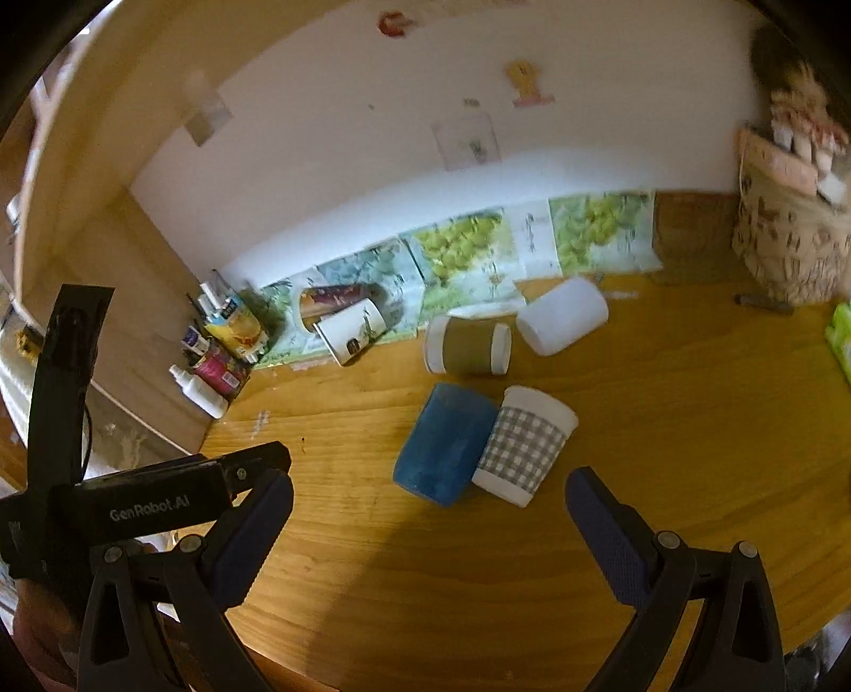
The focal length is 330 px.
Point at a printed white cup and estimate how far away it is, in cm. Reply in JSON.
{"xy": [533, 426], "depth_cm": 24.4}
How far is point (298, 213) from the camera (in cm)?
41.3
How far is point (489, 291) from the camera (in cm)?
44.7
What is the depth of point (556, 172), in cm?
33.1
